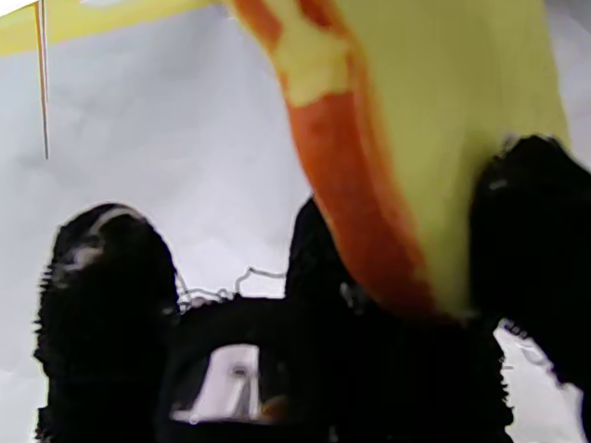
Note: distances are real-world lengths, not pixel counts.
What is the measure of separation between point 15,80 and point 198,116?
223mm

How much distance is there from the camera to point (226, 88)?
0.747 meters

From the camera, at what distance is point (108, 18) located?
2.312 ft

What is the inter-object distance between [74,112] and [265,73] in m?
0.265

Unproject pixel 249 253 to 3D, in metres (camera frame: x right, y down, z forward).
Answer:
(-0.064, 0.047, 0.727)

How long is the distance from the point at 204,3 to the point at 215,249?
343mm

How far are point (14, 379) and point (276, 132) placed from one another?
47.4 centimetres

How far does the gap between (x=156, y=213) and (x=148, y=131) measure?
0.112 metres

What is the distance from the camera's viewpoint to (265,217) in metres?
0.742

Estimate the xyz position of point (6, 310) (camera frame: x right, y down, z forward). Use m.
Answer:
(-0.358, 0.113, 0.651)

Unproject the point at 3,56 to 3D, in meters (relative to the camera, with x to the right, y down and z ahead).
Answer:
(-0.358, -0.200, 0.675)

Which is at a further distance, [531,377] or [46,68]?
[46,68]

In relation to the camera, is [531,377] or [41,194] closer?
[531,377]

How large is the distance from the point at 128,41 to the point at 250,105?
177 millimetres

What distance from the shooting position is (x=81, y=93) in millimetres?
701

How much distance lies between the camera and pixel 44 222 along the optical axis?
676 millimetres

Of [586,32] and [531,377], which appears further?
[586,32]

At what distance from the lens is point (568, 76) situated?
0.703 metres

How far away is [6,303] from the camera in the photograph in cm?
65.2

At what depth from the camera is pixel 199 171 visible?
721 mm

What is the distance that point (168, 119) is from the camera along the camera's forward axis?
72.0cm
